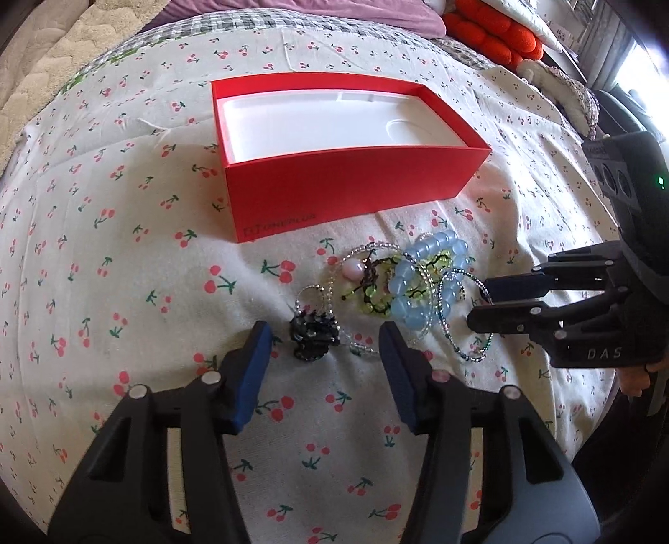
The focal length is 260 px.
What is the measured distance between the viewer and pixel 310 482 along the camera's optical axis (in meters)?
0.086

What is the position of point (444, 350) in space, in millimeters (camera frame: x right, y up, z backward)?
(71, -50, -132)

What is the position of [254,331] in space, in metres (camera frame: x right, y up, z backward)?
(-0.029, -0.029, -0.104)

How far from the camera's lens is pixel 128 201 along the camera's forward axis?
0.129 metres

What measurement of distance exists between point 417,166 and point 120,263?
18.1 cm

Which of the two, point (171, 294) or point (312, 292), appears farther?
point (312, 292)

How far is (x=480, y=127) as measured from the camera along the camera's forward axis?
0.271 m

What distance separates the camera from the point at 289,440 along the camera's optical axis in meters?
0.096

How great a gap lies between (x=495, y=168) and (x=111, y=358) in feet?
1.103

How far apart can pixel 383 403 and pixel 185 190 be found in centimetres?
16.5

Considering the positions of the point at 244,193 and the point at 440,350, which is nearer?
the point at 244,193

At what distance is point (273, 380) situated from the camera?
0.361ft

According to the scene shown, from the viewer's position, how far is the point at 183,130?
0.165 metres

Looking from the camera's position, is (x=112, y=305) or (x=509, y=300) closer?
(x=112, y=305)

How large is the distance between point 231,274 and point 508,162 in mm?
286

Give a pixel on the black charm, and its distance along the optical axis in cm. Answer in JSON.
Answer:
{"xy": [311, 337], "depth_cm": 11.6}

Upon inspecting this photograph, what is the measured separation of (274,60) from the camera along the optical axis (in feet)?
0.794

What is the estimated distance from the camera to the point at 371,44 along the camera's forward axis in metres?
0.283
